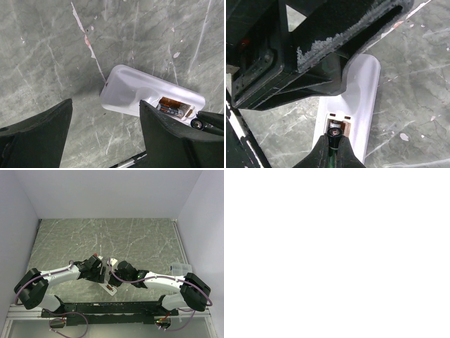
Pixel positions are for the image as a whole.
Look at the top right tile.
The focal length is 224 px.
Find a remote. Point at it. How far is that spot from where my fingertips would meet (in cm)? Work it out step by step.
Where the fingertips would meet: pixel (335, 141), depth: about 14.9 cm
Remote: pixel (363, 89), depth: about 18.7 cm
Forward = object depth - fingertip depth = 18.7 - 14.9 = 3.8 cm
Right of the fingertips: about 2.2 cm
Down from the fingertips: about -3.9 cm
Distance = sqrt(forward^2 + right^2 + down^2) = sqrt(3.8^2 + 2.2^2 + (-3.9)^2) = 5.9 cm
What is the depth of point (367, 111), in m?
0.19
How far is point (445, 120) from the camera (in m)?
0.18
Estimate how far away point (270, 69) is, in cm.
9.8
